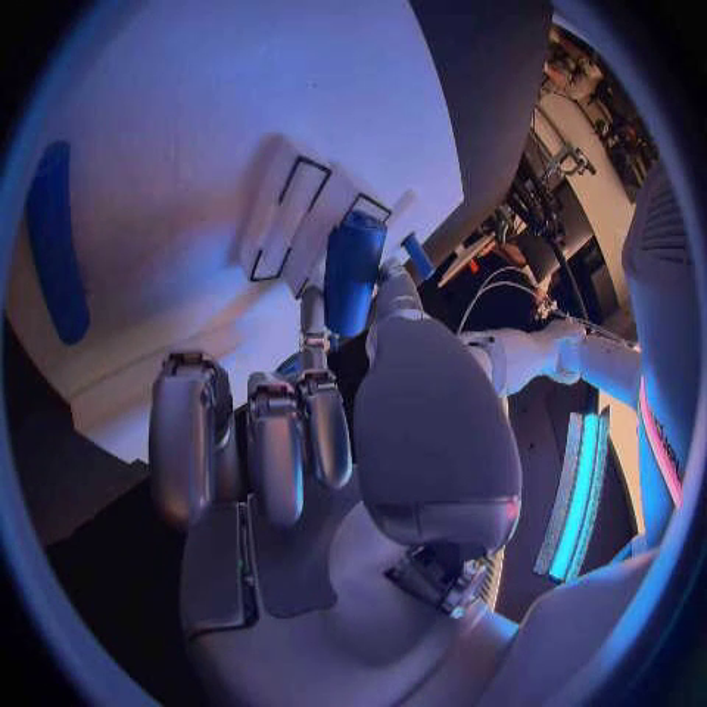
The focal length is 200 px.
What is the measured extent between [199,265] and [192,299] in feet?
0.07

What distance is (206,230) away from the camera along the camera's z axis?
6.4 centimetres

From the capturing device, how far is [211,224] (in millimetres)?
63

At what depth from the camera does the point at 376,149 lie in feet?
0.28

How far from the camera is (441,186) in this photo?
6.16 inches

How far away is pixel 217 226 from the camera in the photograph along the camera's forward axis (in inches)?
2.61

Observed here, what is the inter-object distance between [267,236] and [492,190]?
0.44 meters

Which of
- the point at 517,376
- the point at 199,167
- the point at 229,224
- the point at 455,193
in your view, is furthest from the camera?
the point at 517,376

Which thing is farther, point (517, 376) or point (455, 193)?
point (517, 376)

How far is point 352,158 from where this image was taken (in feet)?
0.27

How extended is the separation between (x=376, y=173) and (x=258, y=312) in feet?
0.38

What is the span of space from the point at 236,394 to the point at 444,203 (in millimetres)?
335

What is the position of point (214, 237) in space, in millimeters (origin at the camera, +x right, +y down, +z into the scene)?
(-59, -41, 69)

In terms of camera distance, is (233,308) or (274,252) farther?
(233,308)

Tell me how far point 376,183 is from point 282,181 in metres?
0.07

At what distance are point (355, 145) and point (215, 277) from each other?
0.09 meters

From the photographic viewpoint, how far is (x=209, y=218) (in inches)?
2.41

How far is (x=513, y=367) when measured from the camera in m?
0.30

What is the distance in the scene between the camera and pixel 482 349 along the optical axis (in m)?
0.31

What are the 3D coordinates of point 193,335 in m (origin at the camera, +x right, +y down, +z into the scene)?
(-0.102, -0.009, 0.106)

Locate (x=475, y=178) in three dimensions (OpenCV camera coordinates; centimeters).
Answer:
(16.5, -18.3, 18.9)

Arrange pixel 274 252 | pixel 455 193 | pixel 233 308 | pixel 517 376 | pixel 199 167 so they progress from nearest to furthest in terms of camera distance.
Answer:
1. pixel 199 167
2. pixel 274 252
3. pixel 233 308
4. pixel 455 193
5. pixel 517 376

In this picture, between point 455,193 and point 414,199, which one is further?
point 455,193
